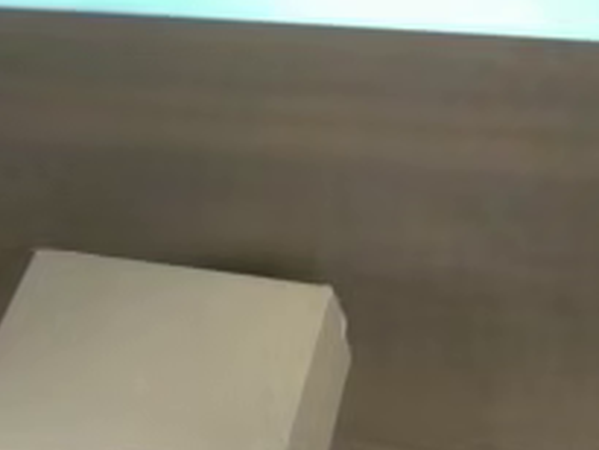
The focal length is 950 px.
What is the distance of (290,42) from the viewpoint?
33.73 inches

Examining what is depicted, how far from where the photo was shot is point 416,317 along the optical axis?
0.677m

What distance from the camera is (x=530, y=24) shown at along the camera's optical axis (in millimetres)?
802

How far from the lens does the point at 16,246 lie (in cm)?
77.3

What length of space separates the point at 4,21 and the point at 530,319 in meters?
0.573

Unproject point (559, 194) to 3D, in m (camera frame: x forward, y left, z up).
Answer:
(0.715, -0.203, 0.024)

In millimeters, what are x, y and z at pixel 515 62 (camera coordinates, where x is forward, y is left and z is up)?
(800, -188, 140)

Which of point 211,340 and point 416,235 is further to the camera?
point 416,235

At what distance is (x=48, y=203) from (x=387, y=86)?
291 mm

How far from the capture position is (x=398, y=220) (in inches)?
28.59

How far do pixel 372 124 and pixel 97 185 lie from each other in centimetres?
22.7

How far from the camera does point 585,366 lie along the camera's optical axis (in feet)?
2.072

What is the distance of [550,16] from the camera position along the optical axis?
31.10 inches

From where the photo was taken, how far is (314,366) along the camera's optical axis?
22.13 inches

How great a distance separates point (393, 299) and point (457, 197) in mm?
102

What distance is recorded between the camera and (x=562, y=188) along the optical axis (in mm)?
718

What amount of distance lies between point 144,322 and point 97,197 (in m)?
0.227

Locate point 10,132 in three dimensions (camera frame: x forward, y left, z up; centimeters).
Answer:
(84.5, 23.9, 7.8)

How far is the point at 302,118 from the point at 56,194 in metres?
0.206
